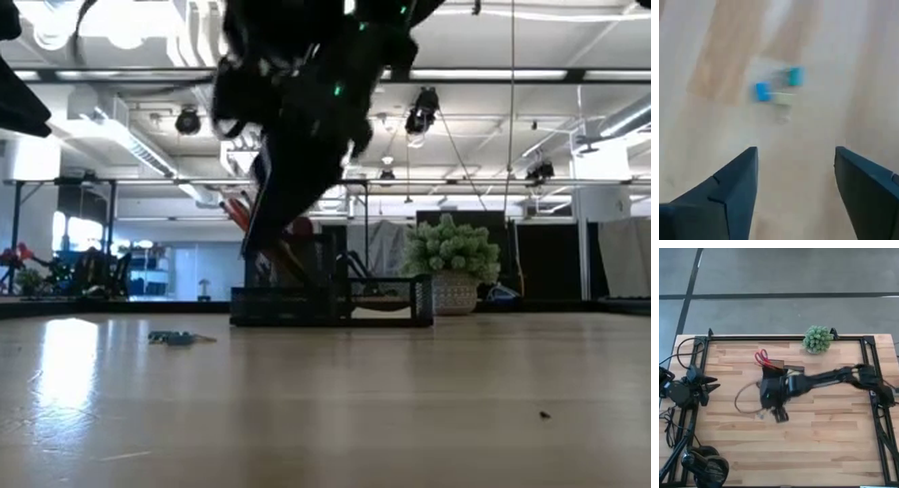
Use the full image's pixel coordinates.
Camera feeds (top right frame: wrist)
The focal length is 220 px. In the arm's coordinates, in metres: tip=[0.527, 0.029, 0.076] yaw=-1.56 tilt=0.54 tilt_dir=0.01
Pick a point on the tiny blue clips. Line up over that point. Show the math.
Tiny blue clips: at (763, 92)
Where the gripper would land: (792, 157)
Gap right in the picture ≈ -0.026 m
Gap up in the picture ≈ 0.057 m
Picture right, in the arm's axes = (cos(yaw), sin(yaw)) = (cos(-1.56), sin(-1.56)) = (0.011, -1.000)
Picture up, in the arm's axes = (-sin(yaw), cos(yaw)) = (1.000, 0.011)
Move = gap right · picture right + gap up · picture up = -0.026 · (0.011, -1.000) + 0.057 · (1.000, 0.011) = (0.057, 0.027) m
Target = tip + move = (0.527, 0.029) + (0.057, 0.027) = (0.584, 0.056) m
Length of the move = √(0.057² + 0.027²) = 0.063 m
Already lined up (within 0.02 m)? 0.063 ≥ 0.02, so no
